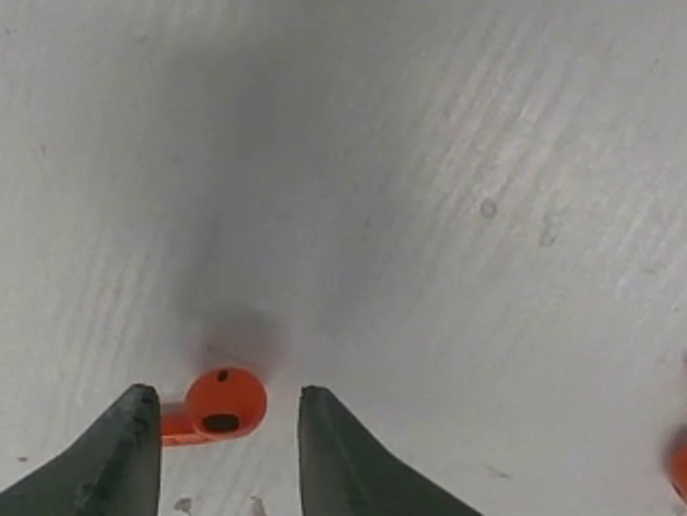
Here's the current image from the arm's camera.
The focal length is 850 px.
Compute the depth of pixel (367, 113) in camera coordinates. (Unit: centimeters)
14.8
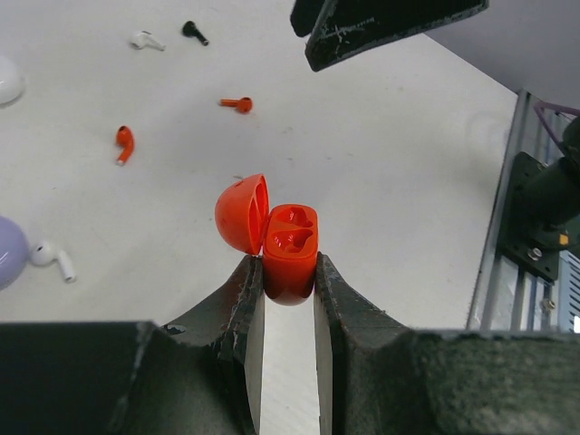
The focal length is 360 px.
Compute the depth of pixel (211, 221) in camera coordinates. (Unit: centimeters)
28.1
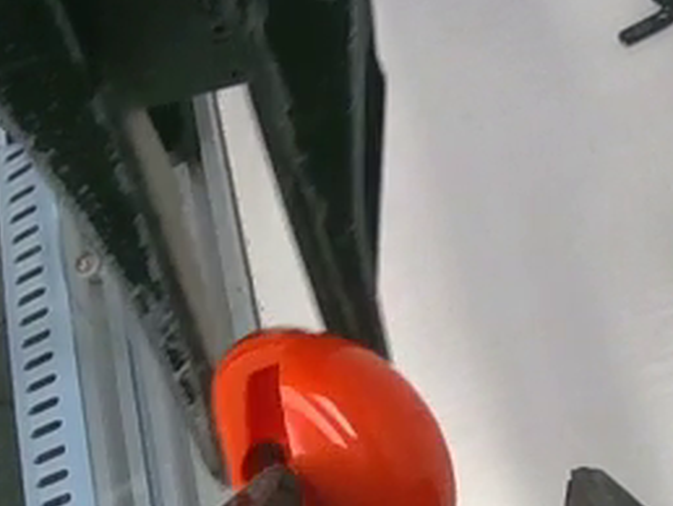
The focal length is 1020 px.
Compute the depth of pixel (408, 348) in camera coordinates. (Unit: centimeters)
38.5
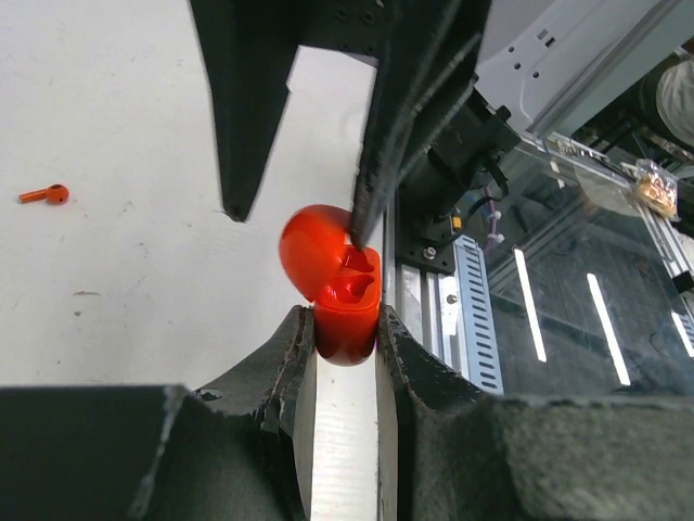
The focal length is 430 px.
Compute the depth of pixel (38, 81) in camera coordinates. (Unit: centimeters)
38.7
